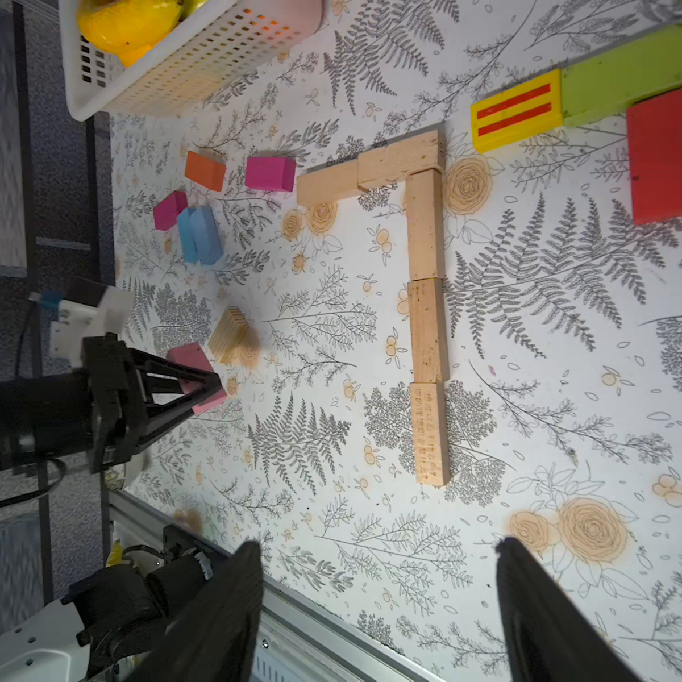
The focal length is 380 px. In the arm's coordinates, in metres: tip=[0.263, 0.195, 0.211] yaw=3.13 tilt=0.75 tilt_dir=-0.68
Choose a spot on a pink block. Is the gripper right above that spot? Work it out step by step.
Pink block: pixel (269, 171)
Spot straight below the gripper: (554, 418)
Offset right in the image ~ -0.265 m
Offset up in the image ~ 0.206 m
Image right, in the arm's axes = (cos(yaw), sin(yaw)) = (cos(3.13), sin(3.13)) = (-1.000, 0.012)
Image up, in the arm's axes = (-sin(yaw), cos(yaw)) = (-0.012, -1.000)
Move = offset right * image right + offset up * image up = -0.265 * (-1.000, 0.012) + 0.206 * (-0.012, -1.000) = (0.263, -0.209) m
Goal = tip + move = (0.263, 0.195) + (0.263, -0.209) = (0.526, -0.014) m
Distance to move = sqrt(0.263**2 + (-0.209)**2) = 0.336 m
Lined up (within 0.02 m)? 0.336 >= 0.02, so no
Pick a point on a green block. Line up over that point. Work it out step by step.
Green block: pixel (640, 69)
Spot straight below the gripper: (554, 418)
Offset right in the image ~ 0.045 m
Offset up in the image ~ 0.191 m
Image right, in the arm's axes = (cos(yaw), sin(yaw)) = (cos(3.13), sin(3.13)) = (-1.000, 0.012)
Image up, in the arm's axes = (-sin(yaw), cos(yaw)) = (-0.012, -1.000)
Move = offset right * image right + offset up * image up = 0.045 * (-1.000, 0.012) + 0.191 * (-0.012, -1.000) = (-0.047, -0.190) m
Goal = tip + move = (0.263, 0.195) + (-0.047, -0.190) = (0.216, 0.005) m
Distance to move = sqrt((-0.047)**2 + (-0.190)**2) = 0.196 m
Already lined up (within 0.02 m)? 0.196 >= 0.02, so no
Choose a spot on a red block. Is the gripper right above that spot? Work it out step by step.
Red block: pixel (660, 119)
Spot straight below the gripper: (554, 418)
Offset right in the image ~ 0.054 m
Offset up in the image ~ 0.163 m
Image right, in the arm's axes = (cos(yaw), sin(yaw)) = (cos(3.13), sin(3.13)) = (-1.000, 0.012)
Image up, in the arm's axes = (-sin(yaw), cos(yaw)) = (-0.012, -1.000)
Move = offset right * image right + offset up * image up = 0.054 * (-1.000, 0.012) + 0.163 * (-0.012, -1.000) = (-0.056, -0.162) m
Goal = tip + move = (0.263, 0.195) + (-0.056, -0.162) = (0.207, 0.033) m
Distance to move = sqrt((-0.056)**2 + (-0.162)**2) = 0.171 m
Lined up (within 0.02 m)? 0.171 >= 0.02, so no
